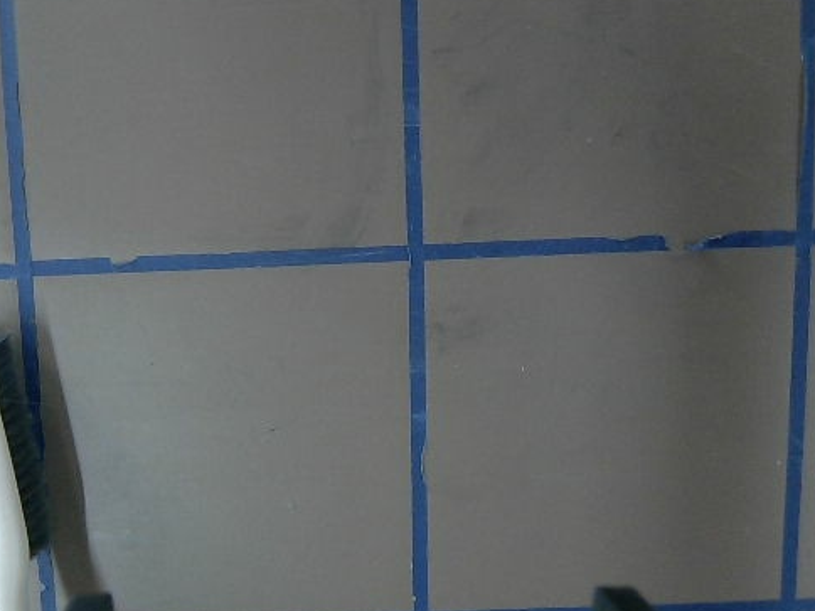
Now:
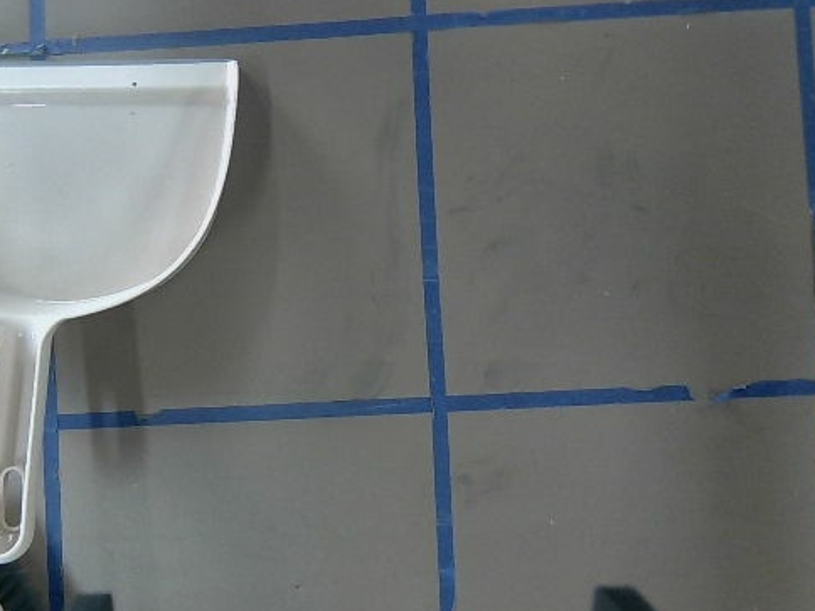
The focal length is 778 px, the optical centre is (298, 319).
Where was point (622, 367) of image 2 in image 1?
[600, 216]
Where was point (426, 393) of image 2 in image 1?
[404, 241]
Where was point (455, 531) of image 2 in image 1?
[428, 377]
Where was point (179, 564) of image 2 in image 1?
[158, 409]
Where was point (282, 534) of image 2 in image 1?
[259, 380]
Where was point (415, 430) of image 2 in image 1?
[391, 278]
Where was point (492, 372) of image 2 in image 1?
[470, 221]
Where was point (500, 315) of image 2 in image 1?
[481, 162]
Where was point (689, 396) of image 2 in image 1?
[665, 246]
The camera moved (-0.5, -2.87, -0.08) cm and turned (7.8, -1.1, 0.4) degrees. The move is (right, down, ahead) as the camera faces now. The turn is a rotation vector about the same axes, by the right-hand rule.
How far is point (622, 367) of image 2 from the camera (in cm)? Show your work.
Same point in image 1: (600, 216)
Lens distortion: small
With the camera's turn undone = (600, 216) rotated by (-7.8, 1.1, -0.4) degrees = (614, 320)
Shift in y = 320 − 367 = -47 px
Pixels from centre = 320 − 319 = 1 px
Depth = (focal length × move down − pixels from centre × move ahead) / shift = (778 × (-2.87) − 1 × (-0.08)) / (-47) = (-2232.86 − (-0.08)) / (-47) = -2232.78 / (-47) = 47.5 cm
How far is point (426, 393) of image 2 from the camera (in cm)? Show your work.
Same point in image 1: (404, 241)
Lens distortion: small
With the camera's turn undone = (404, 241) rotated by (-7.8, 1.1, -0.4) degrees = (419, 346)
Shift in y = 346 − 393 = -47 px
Pixels from centre = 346 − 319 = 27 px
Depth = (focal length × move down − pixels from centre × move ahead) / shift = (778 × (-2.87) − 27 × (-0.08)) / (-47) = (-2232.86 − (-2.16)) / (-47) = -2230.7 / (-47) = 47.5 cm
